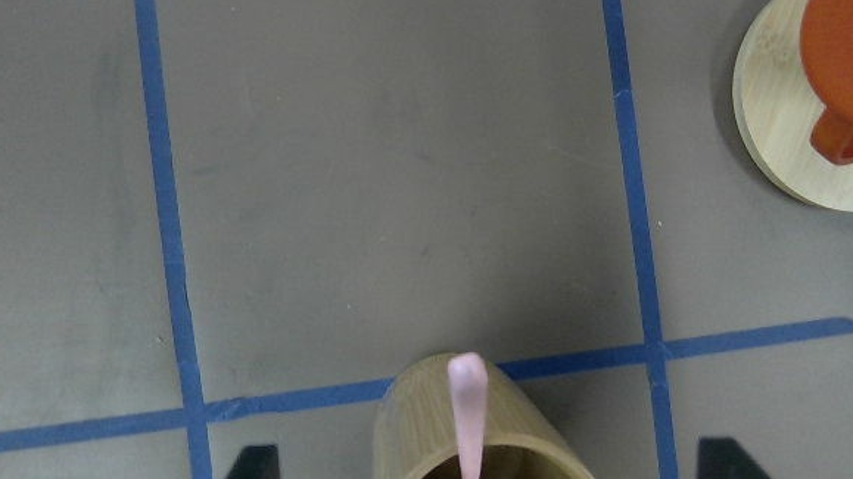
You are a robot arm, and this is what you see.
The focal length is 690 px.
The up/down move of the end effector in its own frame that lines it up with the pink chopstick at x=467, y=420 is 0.5cm up.
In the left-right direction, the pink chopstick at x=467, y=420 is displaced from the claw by 0.3cm left.
